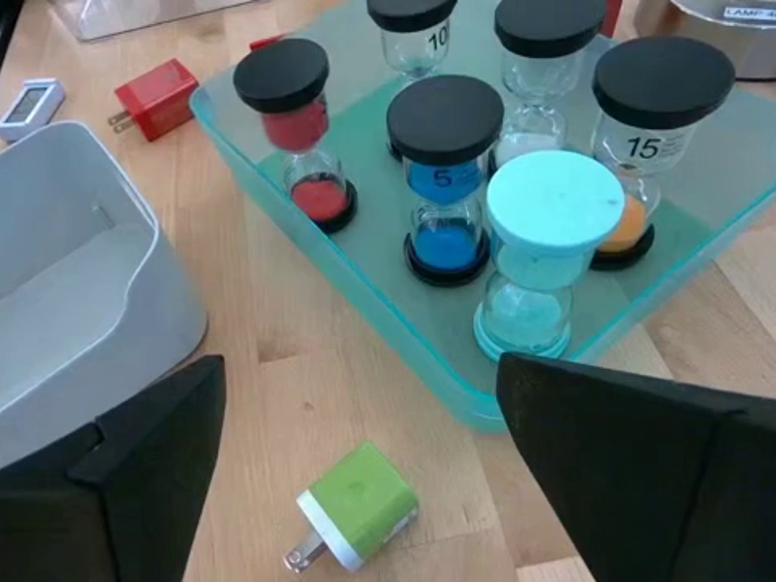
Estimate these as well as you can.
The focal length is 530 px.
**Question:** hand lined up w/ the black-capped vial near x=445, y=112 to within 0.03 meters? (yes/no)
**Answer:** no

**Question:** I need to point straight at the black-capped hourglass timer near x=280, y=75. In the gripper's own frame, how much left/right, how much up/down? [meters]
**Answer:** 0.029 meters to the left, then 0.063 meters up

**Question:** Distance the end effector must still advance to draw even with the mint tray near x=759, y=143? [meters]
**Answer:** 0.142 meters

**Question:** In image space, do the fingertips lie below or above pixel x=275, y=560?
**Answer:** above

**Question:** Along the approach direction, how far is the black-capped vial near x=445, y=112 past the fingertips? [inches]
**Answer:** 5.0 inches

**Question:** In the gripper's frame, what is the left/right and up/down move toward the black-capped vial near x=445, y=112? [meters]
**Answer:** 0.039 meters to the right, then 0.048 meters up

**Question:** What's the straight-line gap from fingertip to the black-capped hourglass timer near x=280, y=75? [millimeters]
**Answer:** 181 millimeters

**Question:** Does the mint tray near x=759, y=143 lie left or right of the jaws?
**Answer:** right

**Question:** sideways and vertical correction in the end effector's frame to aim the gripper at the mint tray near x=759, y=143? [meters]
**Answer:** 0.182 meters to the right, then 0.036 meters up

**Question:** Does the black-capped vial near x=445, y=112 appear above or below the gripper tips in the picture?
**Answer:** above

